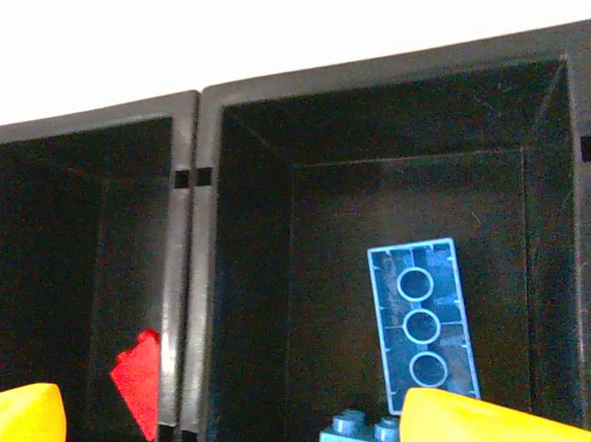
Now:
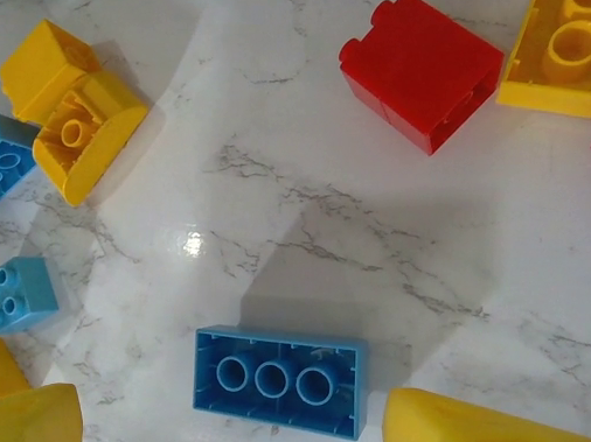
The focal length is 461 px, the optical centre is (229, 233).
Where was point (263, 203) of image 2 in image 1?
out of view
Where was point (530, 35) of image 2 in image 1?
out of view
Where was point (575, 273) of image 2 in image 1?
out of view
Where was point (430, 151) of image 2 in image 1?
out of view
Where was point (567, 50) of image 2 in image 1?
out of view
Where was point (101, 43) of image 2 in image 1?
out of view
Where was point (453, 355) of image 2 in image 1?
out of view
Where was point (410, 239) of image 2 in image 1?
out of view
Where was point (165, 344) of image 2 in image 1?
out of view
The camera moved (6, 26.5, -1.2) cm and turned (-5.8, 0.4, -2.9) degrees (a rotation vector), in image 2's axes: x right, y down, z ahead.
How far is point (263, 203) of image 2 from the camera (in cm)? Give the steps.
Same point in image 1: out of view, so can't triangulate
Depth ≈ 19.8 cm
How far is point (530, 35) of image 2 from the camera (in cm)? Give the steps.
Same point in image 1: out of view, so can't triangulate
Depth ≈ 14.2 cm
